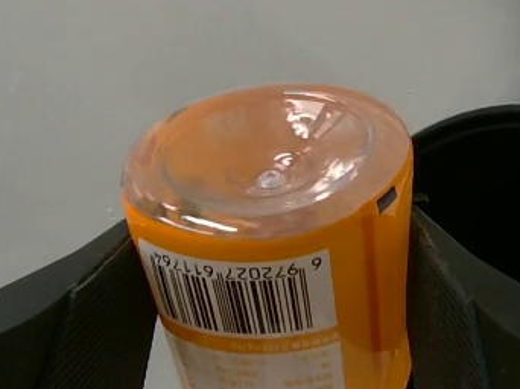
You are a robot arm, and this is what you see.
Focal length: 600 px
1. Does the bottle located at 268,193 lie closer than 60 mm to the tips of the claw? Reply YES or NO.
YES.
